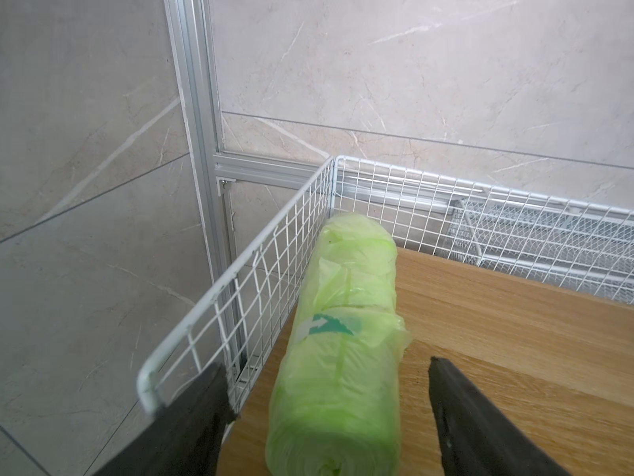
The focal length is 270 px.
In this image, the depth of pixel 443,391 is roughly 8.6 cm.
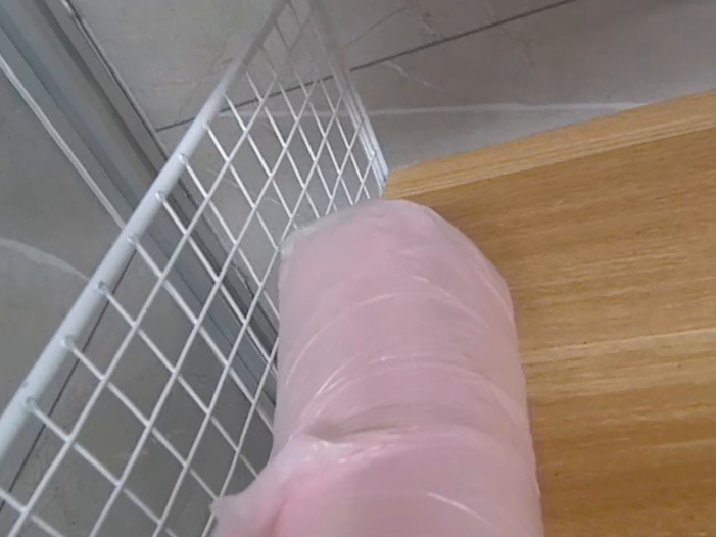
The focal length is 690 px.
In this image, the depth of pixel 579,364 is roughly 15.5 cm.
